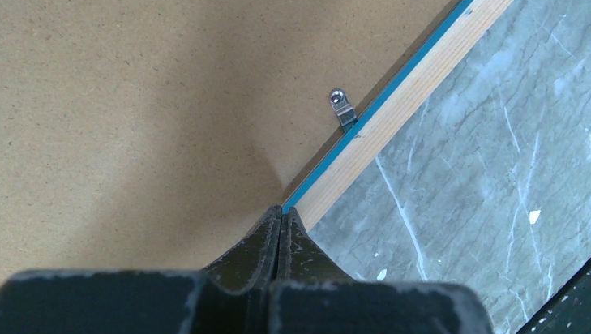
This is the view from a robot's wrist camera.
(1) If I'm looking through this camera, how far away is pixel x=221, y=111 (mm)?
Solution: The camera is 142 mm from pixel x=221, y=111.
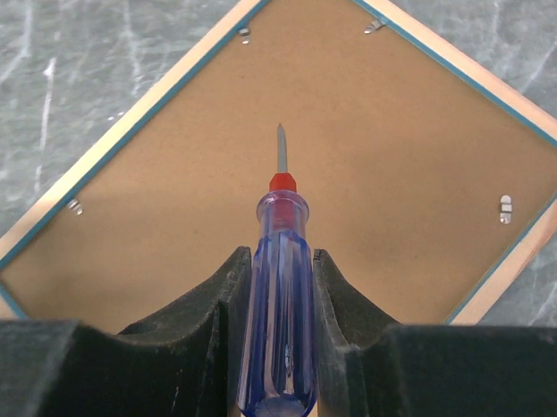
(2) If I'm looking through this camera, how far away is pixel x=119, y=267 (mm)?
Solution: The camera is 349 mm from pixel x=119, y=267.
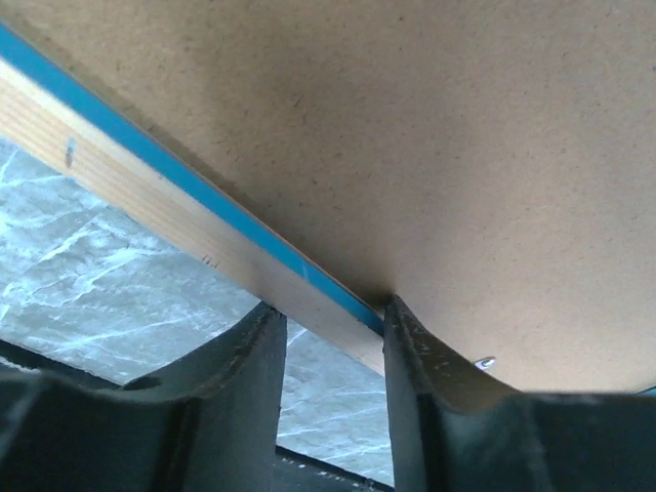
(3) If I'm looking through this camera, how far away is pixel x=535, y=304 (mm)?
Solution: The camera is 162 mm from pixel x=535, y=304.
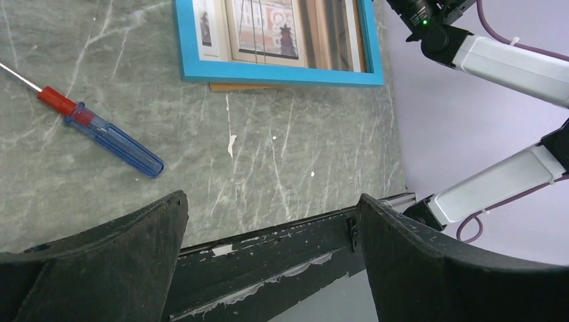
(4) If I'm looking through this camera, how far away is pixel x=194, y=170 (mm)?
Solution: The camera is 349 mm from pixel x=194, y=170.
